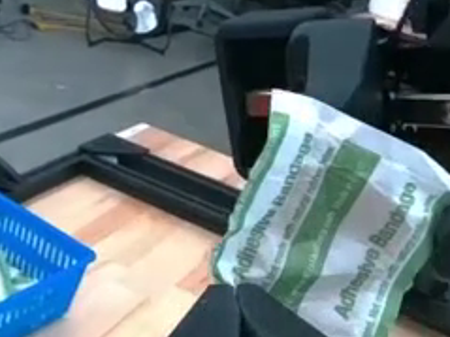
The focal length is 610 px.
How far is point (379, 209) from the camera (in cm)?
10.2
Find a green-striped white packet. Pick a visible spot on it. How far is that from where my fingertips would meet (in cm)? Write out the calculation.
Where the fingertips would meet: at (237, 317), depth ≈ 11.0 cm
Green-striped white packet: at (347, 194), depth ≈ 10.2 cm
Forward = object depth - fingertip depth = 10.2 - 11.0 = -0.8 cm
Right of the fingertips ≈ 1.8 cm
Down from the fingertips ≈ -2.2 cm
Distance = √(forward² + right² + down²) = √((-0.8)² + 1.8² + (-2.2)²) = 3.0 cm
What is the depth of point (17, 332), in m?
0.424
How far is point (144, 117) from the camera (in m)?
3.282
